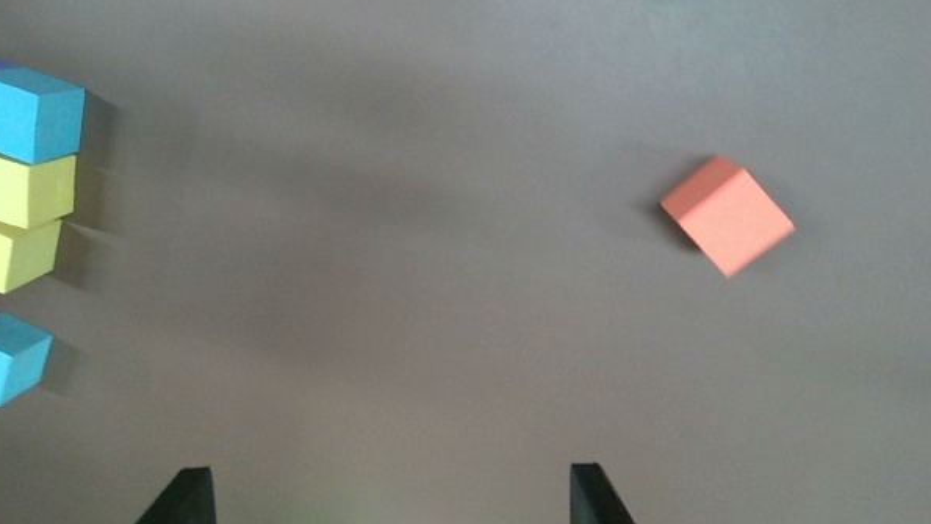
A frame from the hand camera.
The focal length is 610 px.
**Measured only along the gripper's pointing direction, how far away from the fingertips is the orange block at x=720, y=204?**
28.3 cm

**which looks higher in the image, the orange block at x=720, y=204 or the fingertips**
the orange block at x=720, y=204

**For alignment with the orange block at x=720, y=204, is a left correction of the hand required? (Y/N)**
N

